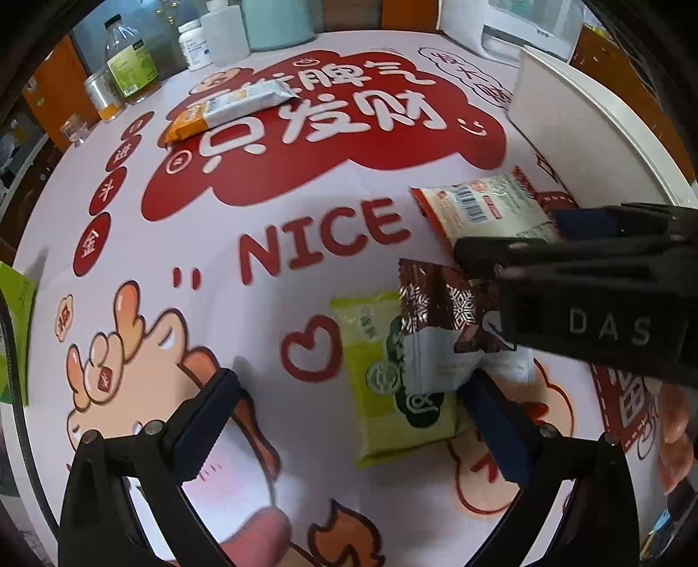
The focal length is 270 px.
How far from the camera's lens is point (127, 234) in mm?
148

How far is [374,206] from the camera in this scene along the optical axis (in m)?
0.147

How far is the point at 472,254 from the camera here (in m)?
0.114

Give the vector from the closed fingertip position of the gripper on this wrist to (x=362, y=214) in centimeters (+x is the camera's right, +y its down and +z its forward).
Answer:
(0.9, -8.0, 1.5)

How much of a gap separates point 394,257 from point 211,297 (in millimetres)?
97

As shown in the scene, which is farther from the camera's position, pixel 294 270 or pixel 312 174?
pixel 312 174

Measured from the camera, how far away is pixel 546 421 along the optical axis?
0.102 metres

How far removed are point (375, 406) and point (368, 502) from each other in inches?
1.86

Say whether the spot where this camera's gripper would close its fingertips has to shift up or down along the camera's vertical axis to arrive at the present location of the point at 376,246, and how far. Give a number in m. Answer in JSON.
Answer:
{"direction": "up", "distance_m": 0.060}

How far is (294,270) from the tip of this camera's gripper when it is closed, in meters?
0.054

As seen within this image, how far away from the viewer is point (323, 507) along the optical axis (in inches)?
3.63

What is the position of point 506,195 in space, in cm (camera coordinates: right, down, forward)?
(9.6, -6.0, 13.2)

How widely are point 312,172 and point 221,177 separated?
66mm

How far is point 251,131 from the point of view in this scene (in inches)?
7.09

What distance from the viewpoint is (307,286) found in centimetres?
13.0

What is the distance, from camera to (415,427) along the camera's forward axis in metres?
0.099

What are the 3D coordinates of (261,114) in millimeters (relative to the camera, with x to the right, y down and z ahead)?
(-76, -162, 191)

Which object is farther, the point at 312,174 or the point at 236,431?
the point at 312,174

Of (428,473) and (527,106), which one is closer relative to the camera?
(428,473)

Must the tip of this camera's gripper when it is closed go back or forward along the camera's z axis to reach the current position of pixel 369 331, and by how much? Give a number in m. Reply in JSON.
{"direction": "back", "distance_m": 0.018}

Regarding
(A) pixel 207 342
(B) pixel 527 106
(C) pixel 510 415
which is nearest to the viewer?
(C) pixel 510 415

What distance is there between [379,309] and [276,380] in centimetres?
5.6

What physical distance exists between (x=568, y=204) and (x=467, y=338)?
171 millimetres

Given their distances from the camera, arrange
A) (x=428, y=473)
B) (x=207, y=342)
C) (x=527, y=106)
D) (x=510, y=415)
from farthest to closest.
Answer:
1. (x=527, y=106)
2. (x=207, y=342)
3. (x=428, y=473)
4. (x=510, y=415)

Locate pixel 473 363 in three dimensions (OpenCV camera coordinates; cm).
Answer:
(5.1, 2.7, 9.7)

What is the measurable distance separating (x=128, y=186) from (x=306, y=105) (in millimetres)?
179

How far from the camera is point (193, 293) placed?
0.130 meters
